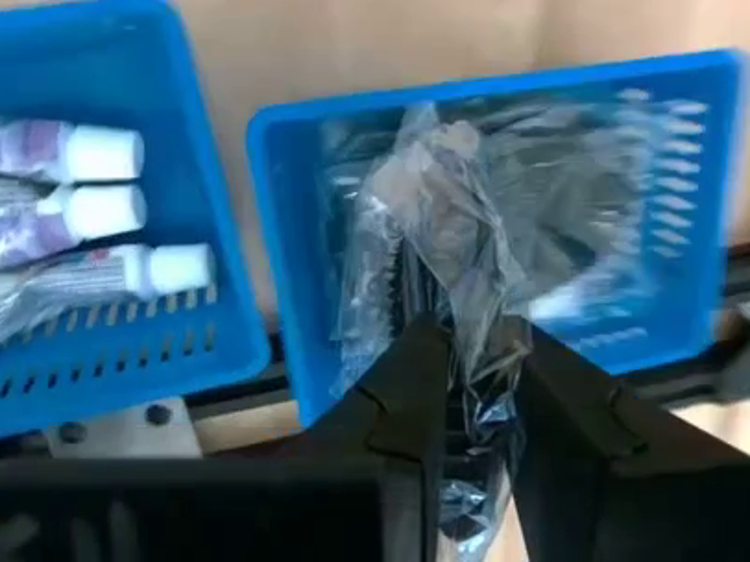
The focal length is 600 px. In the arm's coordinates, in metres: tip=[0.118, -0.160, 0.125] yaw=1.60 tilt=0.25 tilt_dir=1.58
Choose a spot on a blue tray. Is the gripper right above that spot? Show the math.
Blue tray: at (84, 61)
Going straight down, the gripper lands at: (355, 175)
Error right in the picture ≈ -0.087 m
Error up in the picture ≈ 0.040 m
Picture right, in the arm's axes = (cos(yaw), sin(yaw)) = (cos(1.60), sin(1.60)) = (-0.029, 1.000)
Picture up, in the arm's axes = (-sin(yaw), cos(yaw)) = (-1.000, -0.029)
Move = error right · picture right + error up · picture up = -0.087 · (-0.029, 1.000) + 0.040 · (-1.000, -0.029) = (-0.037, -0.088) m
Goal = tip + move = (0.118, -0.160) + (-0.037, -0.088) = (0.081, -0.248) m
Distance to move = √((-0.037)² + (-0.088)²) = 0.095 m
Lined up (within 0.02 m)? 0.095 ≥ 0.02, so no
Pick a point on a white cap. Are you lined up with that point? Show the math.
White cap: at (104, 152)
Going straight down, the gripper lands at: (355, 175)
Error right in the picture ≈ -0.083 m
Error up in the picture ≈ 0.011 m
Picture right, in the arm's axes = (cos(yaw), sin(yaw)) = (cos(1.60), sin(1.60)) = (-0.029, 1.000)
Picture up, in the arm's axes = (-sin(yaw), cos(yaw)) = (-1.000, -0.029)
Move = error right · picture right + error up · picture up = -0.083 · (-0.029, 1.000) + 0.011 · (-1.000, -0.029) = (-0.009, -0.083) m
Goal = tip + move = (0.118, -0.160) + (-0.009, -0.083) = (0.109, -0.243) m
Distance to move = √((-0.009)² + (-0.083)²) = 0.083 m
Lined up (within 0.02 m)? 0.083 ≥ 0.02, so no
